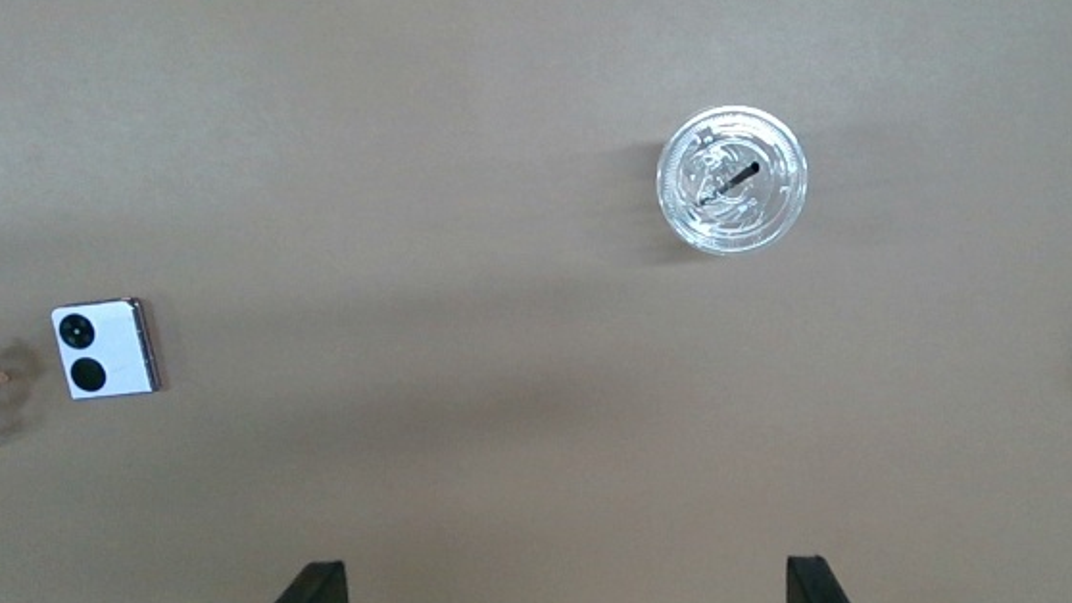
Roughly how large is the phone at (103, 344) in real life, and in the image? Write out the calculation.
Real size ≈ 8.3 cm
Opposite edges: (94, 304), (116, 396)
Apparent size = √((116 − 94)² + (396 − 304)²) = 95 px
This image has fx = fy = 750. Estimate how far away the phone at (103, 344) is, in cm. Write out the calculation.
Distance from the camera = focal length × real size ÷ apparent size = 750 × 8.3 ÷ 95 = 65.5 cm
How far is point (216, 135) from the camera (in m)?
0.628
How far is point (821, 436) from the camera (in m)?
0.661
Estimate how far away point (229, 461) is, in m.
0.686
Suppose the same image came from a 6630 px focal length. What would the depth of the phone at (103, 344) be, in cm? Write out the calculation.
Distance from the camera = focal length × real size ÷ apparent size = 6630 × 8.3 ÷ 95 = 579.3 cm
